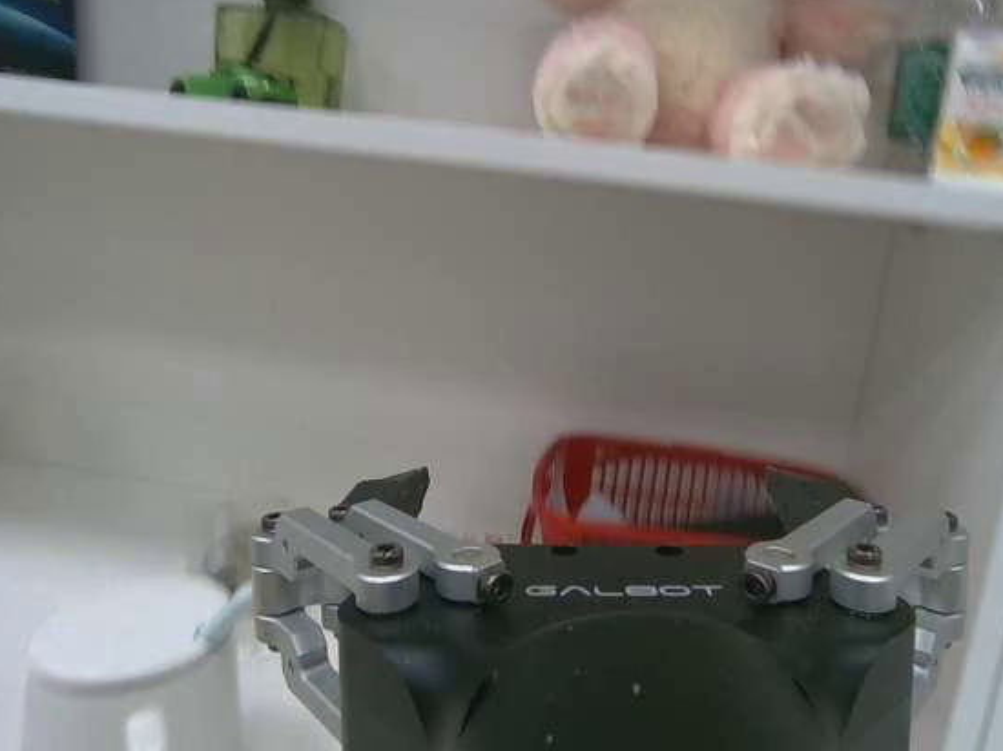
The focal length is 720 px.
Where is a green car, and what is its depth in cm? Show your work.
Pixel: (241, 84)
Endpoints: (178, 78), (294, 87)
Span in pixels = sqrt((294 - 178)**2 + (87 - 78)**2) = 116 px
Actual span ~ 7.0 cm
Distance from the camera = focal length * actual span / span in pixels = 720 * 7.0 / 116 = 43.4 cm
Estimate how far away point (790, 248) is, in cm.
59.0
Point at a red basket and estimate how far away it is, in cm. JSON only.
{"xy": [668, 487], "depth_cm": 62.1}
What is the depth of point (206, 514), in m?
0.633
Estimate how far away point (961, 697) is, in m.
0.389
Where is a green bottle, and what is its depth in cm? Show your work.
Pixel: (283, 39)
Endpoints: (217, 33), (344, 43)
Span in pixels = sqrt((344 - 217)**2 + (43 - 33)**2) = 127 px
Actual span ~ 9.8 cm
Distance from the camera = focal length * actual span / span in pixels = 720 * 9.8 / 127 = 55.6 cm
